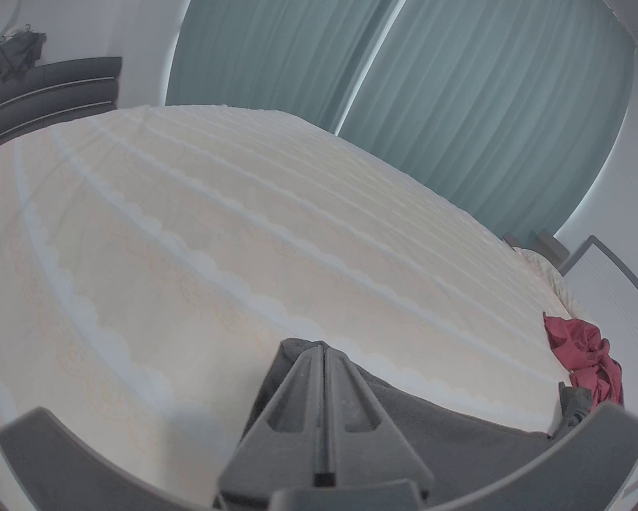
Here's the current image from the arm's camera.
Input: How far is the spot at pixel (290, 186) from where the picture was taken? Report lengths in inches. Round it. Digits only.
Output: 11
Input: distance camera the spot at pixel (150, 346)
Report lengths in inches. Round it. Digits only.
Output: 3
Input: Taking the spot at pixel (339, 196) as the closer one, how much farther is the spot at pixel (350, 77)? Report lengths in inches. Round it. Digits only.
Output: 25
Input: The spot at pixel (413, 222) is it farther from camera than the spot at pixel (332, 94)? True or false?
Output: false
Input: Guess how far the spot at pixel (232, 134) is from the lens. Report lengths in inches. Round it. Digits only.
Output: 14
